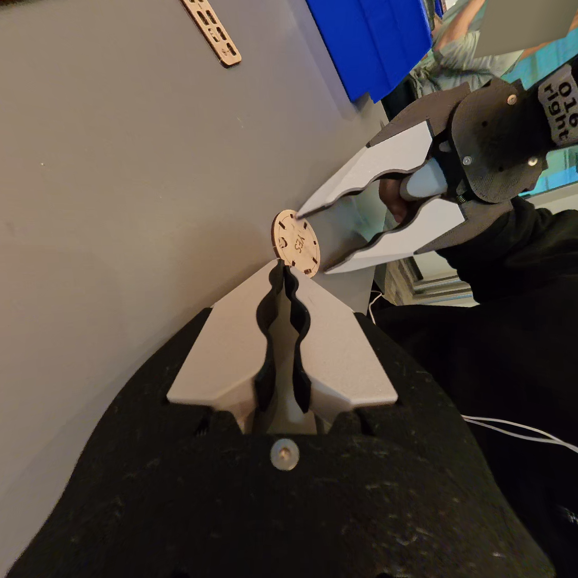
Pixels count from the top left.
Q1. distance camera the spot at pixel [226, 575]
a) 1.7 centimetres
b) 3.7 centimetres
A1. b)

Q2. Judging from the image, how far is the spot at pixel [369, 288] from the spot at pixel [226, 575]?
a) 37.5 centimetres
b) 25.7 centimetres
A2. b)

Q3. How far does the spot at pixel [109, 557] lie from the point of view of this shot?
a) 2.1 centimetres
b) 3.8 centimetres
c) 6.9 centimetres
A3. b)

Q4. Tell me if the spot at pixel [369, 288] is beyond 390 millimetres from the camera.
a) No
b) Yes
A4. a)

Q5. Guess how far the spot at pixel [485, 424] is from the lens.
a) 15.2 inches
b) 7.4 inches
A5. b)

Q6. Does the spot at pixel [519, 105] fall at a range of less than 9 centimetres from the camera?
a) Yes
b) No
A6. b)

